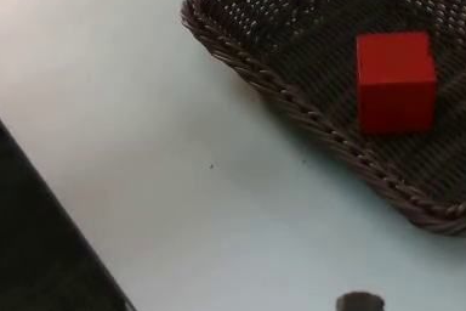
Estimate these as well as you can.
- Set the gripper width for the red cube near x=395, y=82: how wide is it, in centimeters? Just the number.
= 5.0
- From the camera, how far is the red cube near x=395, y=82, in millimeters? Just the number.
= 475
